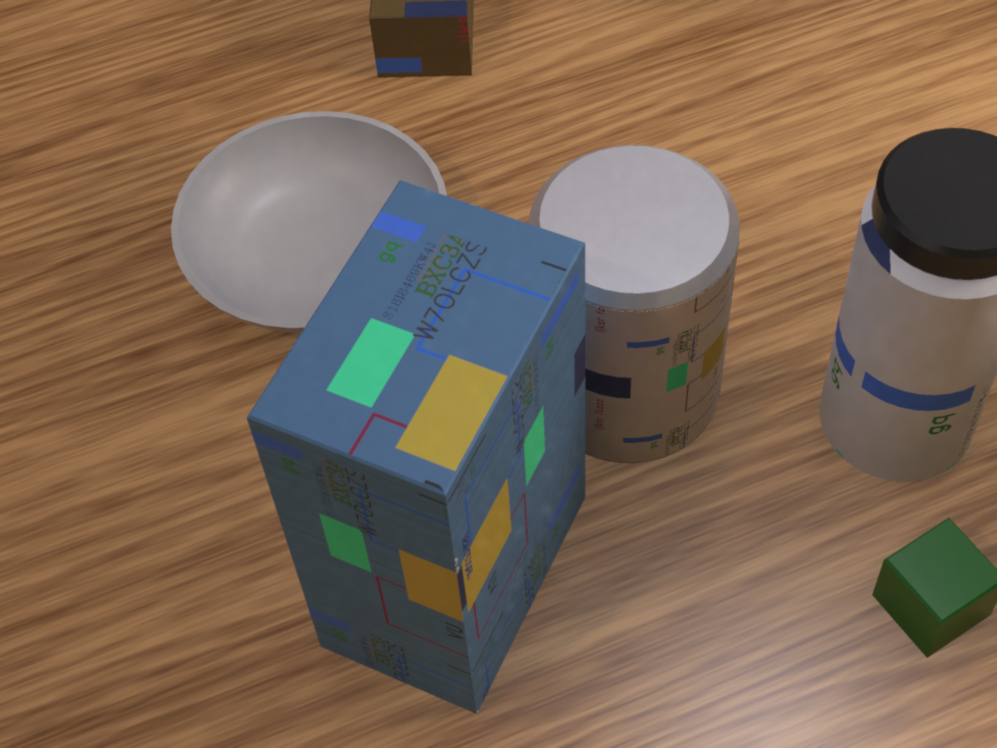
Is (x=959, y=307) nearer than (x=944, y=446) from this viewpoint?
Yes

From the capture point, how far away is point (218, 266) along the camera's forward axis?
69.2cm

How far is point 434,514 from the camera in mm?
466

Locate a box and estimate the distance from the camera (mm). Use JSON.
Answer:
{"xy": [432, 440], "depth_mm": 462}

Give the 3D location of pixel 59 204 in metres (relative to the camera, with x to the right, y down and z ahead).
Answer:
(-0.196, -0.075, 0.728)

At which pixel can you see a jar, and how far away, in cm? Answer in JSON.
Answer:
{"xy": [918, 311], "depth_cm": 53.7}

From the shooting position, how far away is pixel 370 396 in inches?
18.57

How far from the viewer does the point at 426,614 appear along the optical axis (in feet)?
1.739

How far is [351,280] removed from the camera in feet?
1.625

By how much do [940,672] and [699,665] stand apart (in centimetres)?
8.6

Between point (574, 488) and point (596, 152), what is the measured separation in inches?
4.90

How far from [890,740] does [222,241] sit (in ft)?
1.120

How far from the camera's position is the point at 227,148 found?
70.6 centimetres

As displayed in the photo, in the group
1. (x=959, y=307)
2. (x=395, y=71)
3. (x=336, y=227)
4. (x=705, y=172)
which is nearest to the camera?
(x=959, y=307)

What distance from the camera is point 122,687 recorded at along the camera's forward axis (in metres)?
0.598

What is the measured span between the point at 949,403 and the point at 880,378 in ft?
0.088

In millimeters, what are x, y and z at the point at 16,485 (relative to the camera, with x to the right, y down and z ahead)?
(-192, 44, 648)

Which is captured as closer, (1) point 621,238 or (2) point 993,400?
(1) point 621,238

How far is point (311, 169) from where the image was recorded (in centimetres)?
72.1
